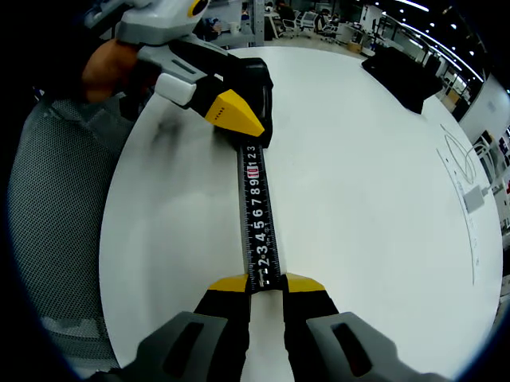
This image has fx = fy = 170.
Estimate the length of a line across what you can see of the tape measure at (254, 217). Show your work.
Physical size ≈ 2.4 cm
Edge pixels: (241, 219), (271, 215)
Size in the image = sqrt((271 - 241)^2 + (219 - 215)^2) = 30 px
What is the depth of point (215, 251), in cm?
13.3
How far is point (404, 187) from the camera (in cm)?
15.8
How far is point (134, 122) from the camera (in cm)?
22.3
